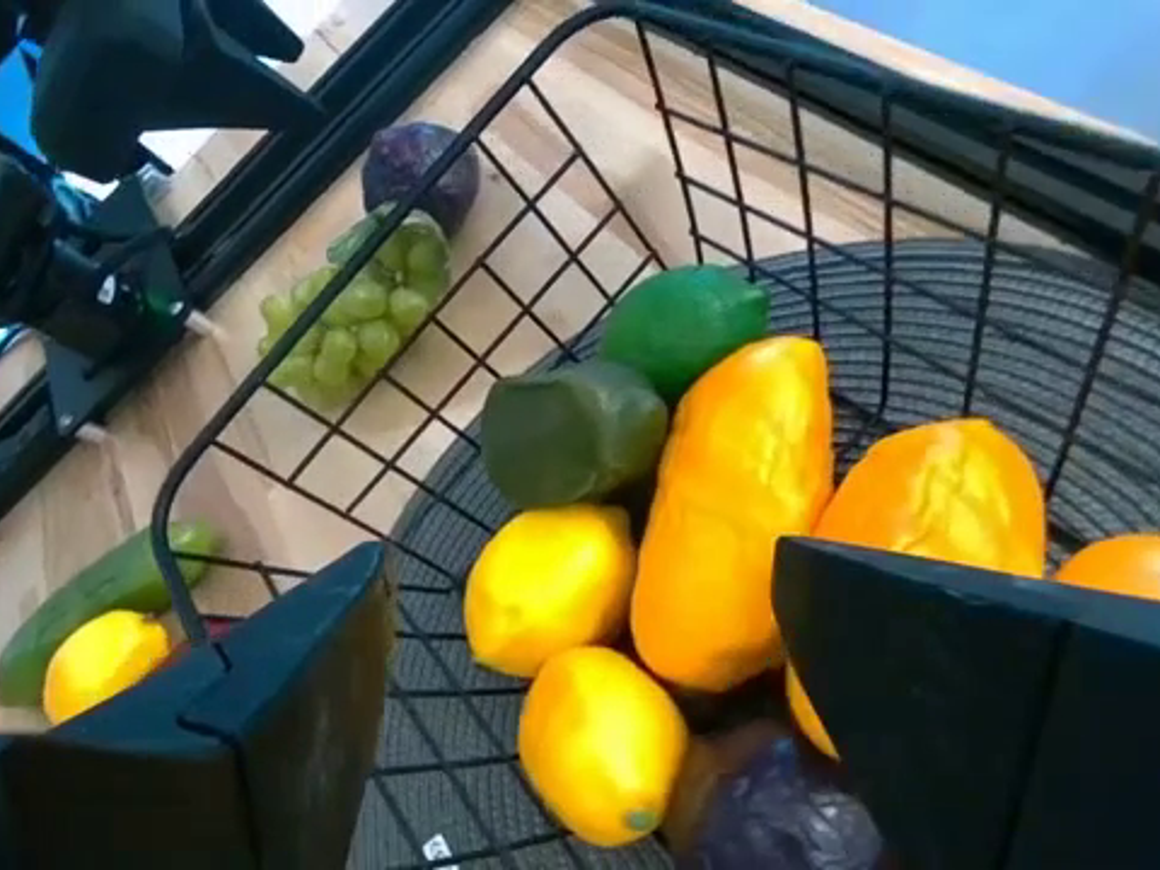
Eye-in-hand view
Query: Viewed upside down, would the cucumber @ column 117, row 583 look lower in the photo than the produce @ column 605, row 733? Format: JSON
Result: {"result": "yes"}
Query: Suppose the cucumber @ column 117, row 583 is pushed on its left side, camera view. Does it slide toward the dark purple round fruit @ column 407, row 148? Format: JSON
Result: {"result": "yes"}
Query: If the camera moved only as far as the lemon @ column 552, row 578 is away, would it still fall short of the dark purple round fruit @ column 407, row 148? Format: JSON
Result: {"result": "yes"}
Query: When swapping the cucumber @ column 117, row 583 and the dark purple round fruit @ column 407, row 148, which object travels toward the right of the frame: the cucumber @ column 117, row 583 or the dark purple round fruit @ column 407, row 148? Format: JSON
Result: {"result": "the cucumber"}
Query: Subtracting the camera distance of the dark purple round fruit @ column 407, row 148 from that of the produce @ column 605, row 733, is the result negative or positive? Format: JSON
Result: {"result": "negative"}
